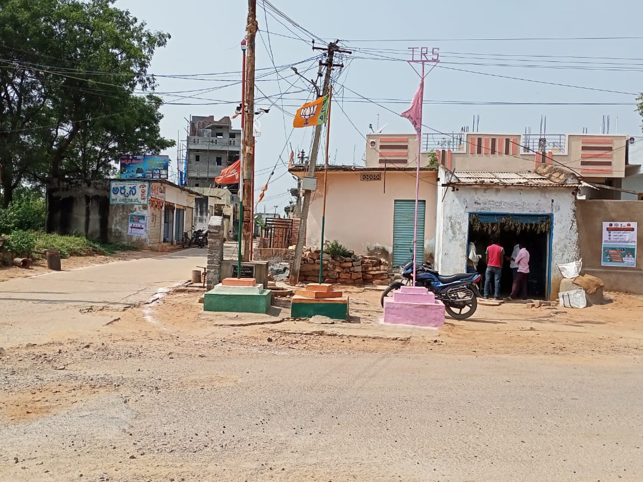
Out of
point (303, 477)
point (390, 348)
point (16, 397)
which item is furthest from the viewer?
point (390, 348)

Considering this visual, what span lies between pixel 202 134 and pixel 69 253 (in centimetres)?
5802

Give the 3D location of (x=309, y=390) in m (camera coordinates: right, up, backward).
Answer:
(-0.13, -1.57, -6.37)

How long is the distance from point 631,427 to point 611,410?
51cm

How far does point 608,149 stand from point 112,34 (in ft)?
89.2

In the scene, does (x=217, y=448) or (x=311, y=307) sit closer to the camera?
(x=217, y=448)

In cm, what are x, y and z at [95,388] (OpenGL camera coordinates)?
(-227, -149, -602)

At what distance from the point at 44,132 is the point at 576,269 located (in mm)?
25713

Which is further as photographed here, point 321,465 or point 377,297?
point 377,297

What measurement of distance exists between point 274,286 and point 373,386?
27.6 ft

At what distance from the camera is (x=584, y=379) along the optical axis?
7.35m

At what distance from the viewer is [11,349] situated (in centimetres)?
779

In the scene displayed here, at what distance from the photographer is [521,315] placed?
14.0 meters

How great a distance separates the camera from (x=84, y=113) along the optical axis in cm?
3116

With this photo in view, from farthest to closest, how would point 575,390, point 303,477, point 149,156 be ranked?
point 149,156
point 575,390
point 303,477

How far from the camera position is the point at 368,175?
1989cm

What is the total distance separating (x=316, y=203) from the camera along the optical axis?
20.5m

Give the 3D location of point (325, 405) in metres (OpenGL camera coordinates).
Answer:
(0.04, -1.58, -5.81)

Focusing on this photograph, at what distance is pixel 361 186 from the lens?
20.0m

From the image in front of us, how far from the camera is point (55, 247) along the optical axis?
73.5 feet

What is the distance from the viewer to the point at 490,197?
56.2ft

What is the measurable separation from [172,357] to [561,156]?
32.0 m

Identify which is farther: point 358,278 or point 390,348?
point 358,278
